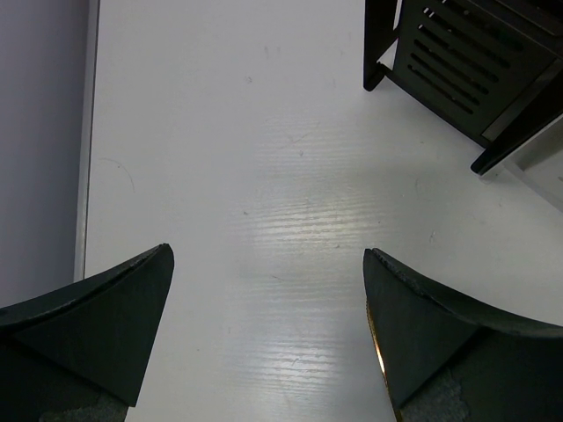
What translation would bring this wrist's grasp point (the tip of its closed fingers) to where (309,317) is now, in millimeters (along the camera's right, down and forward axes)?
(28, 60, 108)

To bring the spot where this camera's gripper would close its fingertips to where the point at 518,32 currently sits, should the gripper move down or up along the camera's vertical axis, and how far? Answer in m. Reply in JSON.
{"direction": "up", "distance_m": 0.086}

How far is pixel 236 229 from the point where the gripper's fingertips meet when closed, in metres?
0.135

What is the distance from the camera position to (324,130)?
0.902 ft

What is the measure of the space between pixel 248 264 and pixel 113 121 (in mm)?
193

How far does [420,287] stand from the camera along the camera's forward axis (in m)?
0.098

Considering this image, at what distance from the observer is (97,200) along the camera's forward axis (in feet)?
1.043

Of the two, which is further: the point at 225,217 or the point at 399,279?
the point at 225,217

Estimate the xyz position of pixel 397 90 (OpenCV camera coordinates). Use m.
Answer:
(0.091, -0.095, 0.265)

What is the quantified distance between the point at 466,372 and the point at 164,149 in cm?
29.3

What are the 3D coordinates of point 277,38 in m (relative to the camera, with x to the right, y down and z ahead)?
(-0.002, -0.152, 0.296)

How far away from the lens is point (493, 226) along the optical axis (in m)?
0.236

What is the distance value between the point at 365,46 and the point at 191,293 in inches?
8.77

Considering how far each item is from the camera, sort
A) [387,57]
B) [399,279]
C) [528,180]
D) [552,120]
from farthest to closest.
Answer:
[387,57], [528,180], [552,120], [399,279]

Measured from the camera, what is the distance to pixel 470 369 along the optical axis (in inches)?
2.61

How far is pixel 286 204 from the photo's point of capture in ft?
0.898

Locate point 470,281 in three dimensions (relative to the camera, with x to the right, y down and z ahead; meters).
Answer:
(0.131, 0.047, 0.235)

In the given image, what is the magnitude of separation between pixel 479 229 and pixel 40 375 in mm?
253

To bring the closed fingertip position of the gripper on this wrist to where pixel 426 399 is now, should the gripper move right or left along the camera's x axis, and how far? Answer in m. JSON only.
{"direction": "right", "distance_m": 0.043}

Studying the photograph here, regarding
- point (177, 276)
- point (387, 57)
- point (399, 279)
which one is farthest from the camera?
point (177, 276)

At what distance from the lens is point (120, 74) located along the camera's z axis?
332 millimetres

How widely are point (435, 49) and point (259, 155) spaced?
0.488 ft

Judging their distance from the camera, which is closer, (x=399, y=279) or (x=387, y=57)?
(x=399, y=279)

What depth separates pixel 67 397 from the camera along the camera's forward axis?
3.11 inches

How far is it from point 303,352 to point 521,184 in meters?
0.195

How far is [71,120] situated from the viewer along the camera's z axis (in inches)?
14.26
